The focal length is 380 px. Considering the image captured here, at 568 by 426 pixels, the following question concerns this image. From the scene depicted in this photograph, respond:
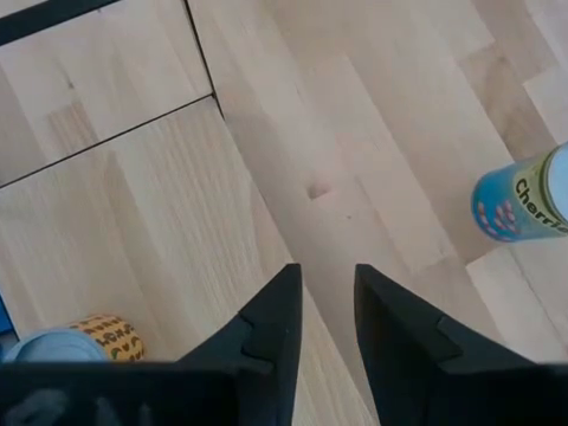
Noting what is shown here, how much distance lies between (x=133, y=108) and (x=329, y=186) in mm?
189

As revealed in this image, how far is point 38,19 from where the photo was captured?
0.161 metres

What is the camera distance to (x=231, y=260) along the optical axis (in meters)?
0.285

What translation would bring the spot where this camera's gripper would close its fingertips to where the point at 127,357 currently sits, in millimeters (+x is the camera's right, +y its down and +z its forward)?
(-114, 74, 136)

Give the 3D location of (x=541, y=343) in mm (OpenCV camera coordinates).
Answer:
(231, 117, 331)

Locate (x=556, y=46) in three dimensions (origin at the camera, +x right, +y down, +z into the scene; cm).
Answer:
(27.1, -16.5, 36.4)

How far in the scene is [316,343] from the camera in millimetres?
280

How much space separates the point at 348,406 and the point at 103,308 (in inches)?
7.54

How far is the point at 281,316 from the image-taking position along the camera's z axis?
69 millimetres

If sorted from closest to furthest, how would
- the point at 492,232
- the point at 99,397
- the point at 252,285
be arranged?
the point at 99,397
the point at 252,285
the point at 492,232

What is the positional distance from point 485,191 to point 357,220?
0.113 m

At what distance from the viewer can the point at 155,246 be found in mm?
285

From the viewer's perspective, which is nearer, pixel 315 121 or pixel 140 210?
pixel 140 210

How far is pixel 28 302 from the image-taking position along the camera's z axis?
278 mm

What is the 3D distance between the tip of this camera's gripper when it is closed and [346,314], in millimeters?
234

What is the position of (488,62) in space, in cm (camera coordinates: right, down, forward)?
(19.9, -14.7, 36.0)

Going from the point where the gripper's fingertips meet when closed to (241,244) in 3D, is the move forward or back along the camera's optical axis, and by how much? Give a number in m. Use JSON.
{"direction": "forward", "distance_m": 0.178}

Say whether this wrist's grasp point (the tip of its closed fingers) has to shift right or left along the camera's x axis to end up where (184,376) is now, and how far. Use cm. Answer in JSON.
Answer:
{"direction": "left", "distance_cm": 2.3}

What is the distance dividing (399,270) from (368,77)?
18.1 cm

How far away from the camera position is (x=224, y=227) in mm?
288

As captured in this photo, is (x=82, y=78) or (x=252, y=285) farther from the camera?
(x=82, y=78)

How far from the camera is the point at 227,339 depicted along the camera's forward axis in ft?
0.203

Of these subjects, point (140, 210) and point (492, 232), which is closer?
point (140, 210)

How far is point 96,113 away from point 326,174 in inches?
8.31

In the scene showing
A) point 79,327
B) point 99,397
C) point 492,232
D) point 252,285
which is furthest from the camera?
point 492,232

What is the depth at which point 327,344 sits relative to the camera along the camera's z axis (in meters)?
0.281

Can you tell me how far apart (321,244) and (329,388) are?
4.58 inches
